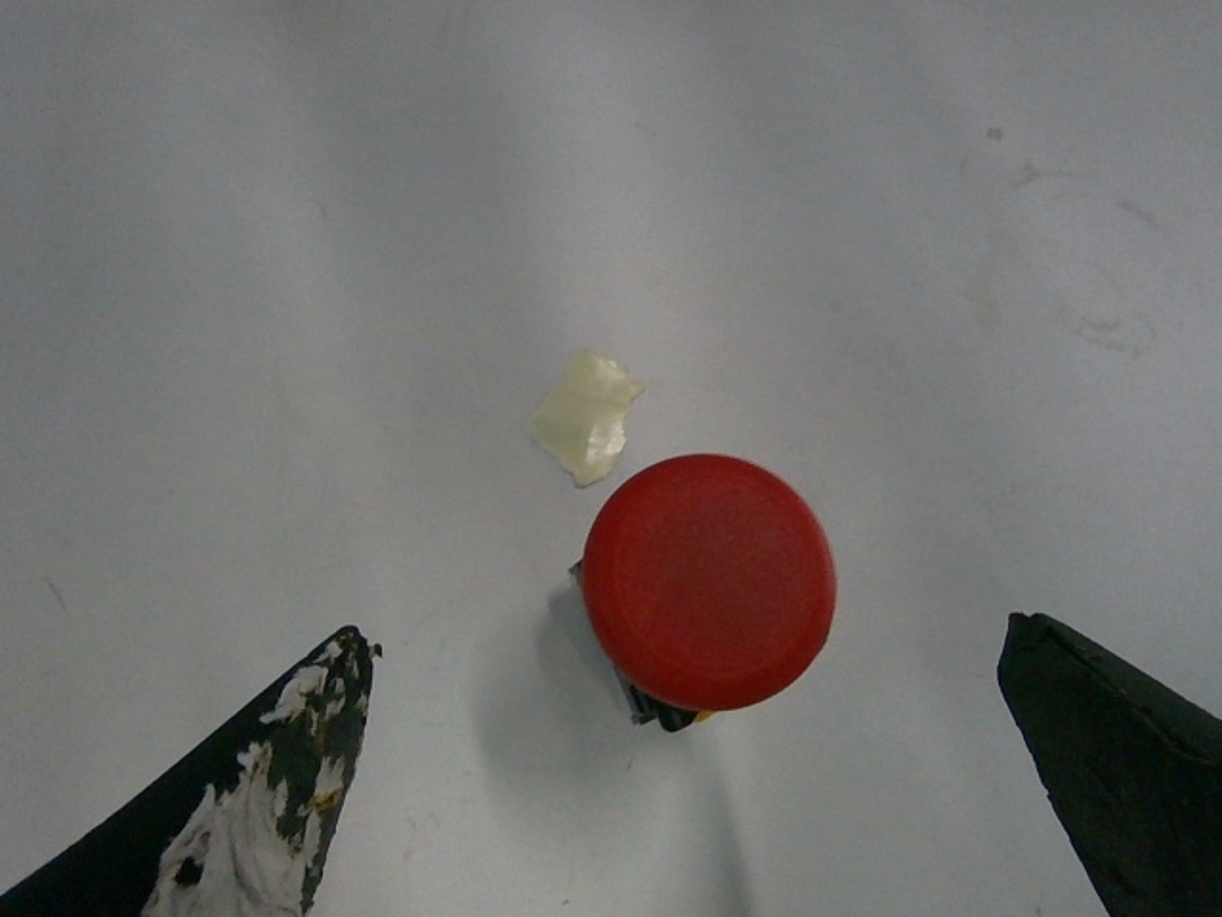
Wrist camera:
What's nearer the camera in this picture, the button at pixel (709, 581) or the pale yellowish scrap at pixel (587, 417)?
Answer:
The button
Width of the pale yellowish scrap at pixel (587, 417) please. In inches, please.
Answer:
0.9 inches
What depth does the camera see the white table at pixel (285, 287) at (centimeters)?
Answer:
19.4 centimeters
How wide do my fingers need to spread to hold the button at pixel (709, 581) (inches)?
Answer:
1.4 inches
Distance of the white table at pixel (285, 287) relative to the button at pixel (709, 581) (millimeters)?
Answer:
145 millimeters
